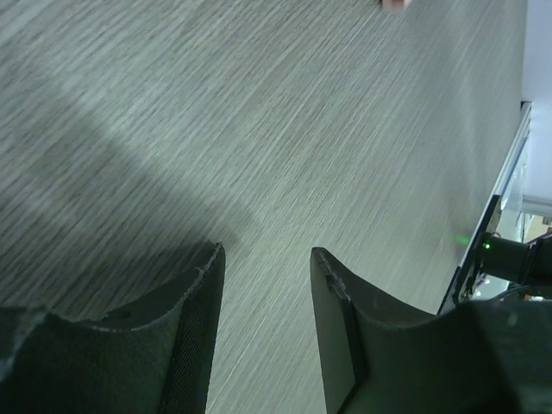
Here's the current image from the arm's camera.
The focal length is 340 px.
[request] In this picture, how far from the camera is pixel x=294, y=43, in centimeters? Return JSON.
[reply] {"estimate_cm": 15.7}
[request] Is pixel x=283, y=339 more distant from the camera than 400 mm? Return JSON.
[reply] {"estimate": false}
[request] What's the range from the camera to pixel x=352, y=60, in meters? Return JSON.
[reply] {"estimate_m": 0.193}
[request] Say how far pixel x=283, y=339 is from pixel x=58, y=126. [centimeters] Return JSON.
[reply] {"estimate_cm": 16.3}
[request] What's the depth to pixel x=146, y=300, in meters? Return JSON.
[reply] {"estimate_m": 0.085}
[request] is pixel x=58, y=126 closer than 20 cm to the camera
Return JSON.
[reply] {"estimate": true}
